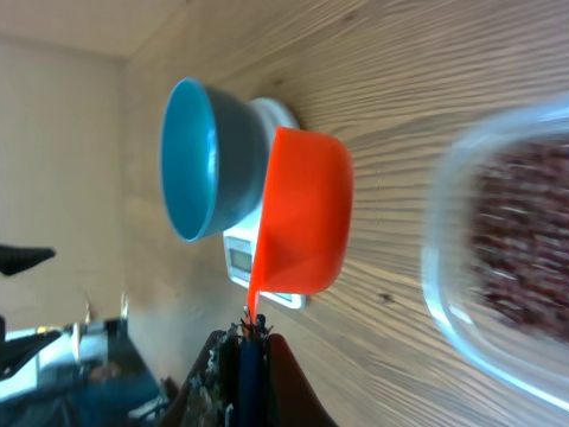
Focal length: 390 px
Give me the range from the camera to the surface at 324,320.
378 mm

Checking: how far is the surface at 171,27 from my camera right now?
720 mm

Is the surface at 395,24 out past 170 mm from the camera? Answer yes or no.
yes

